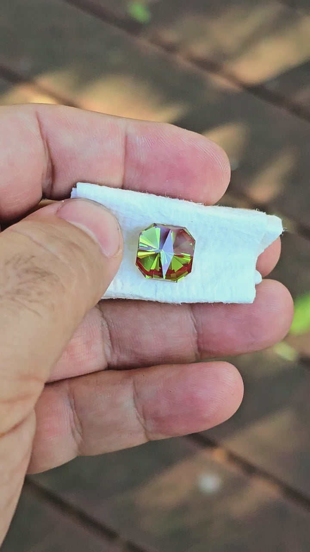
Prompt: Let me know the depth of the white fabric cloth.
Response: Looks like 163 millimeters.

Prompt: How far does the spot at x=142, y=166 lie from the point of view of this shot?
Response: Depth: 163 millimeters.

Prompt: Can you see whether the spot at x=101, y=104 or the faceted gemstone at pixel x=165, y=252 is farther from the camera?
Response: The spot at x=101, y=104 is deeper.

Prompt: Can you estimate how far the white fabric cloth at pixel x=212, y=247 is from the spot at x=93, y=153?
Response: roughly 34 millimeters

Prompt: Please tell me the depth of the spot at x=93, y=153 as seen from the camera.
Response: Roughly 161 millimeters from the viewpoint.

Prompt: At what distance from the camera does the spot at x=274, y=40 appear?
Response: The spot at x=274, y=40 sits about 192 millimeters away.

